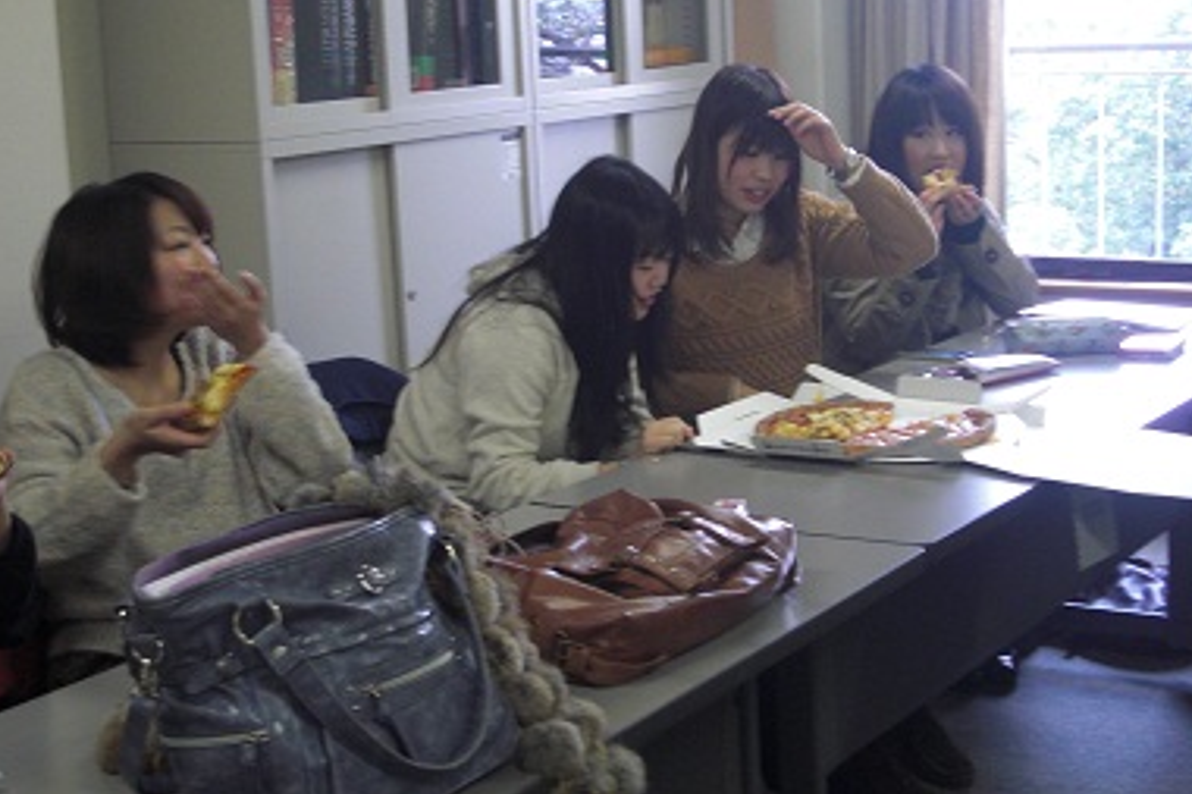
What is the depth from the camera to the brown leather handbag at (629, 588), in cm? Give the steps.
Edge pixels: (538, 648), (791, 524)
True size across the view: about 31.2 cm
Apparent size = sqrt((791 - 538)^2 + (648 - 524)^2) = 282 px
Focal length: about 2180 px
Depth = focal length * true size / apparent size = 2180 * 31.2 / 282 = 241.2 cm
